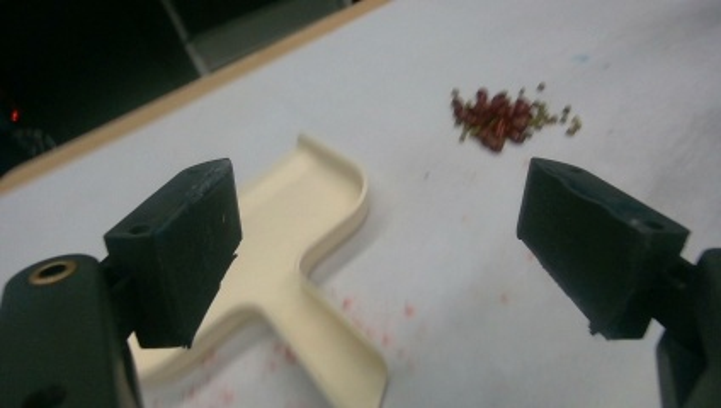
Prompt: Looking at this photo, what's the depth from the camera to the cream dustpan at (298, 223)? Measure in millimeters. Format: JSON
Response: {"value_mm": 239}

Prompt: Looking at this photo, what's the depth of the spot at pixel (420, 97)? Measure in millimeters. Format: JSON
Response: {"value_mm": 311}

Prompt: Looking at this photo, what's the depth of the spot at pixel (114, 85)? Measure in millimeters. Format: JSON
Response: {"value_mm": 1524}

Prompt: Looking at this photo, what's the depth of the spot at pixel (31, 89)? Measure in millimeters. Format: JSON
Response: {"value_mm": 1433}

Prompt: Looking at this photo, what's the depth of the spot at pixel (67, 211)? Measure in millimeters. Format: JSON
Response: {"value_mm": 300}

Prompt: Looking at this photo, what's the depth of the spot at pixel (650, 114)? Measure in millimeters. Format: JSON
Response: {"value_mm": 242}

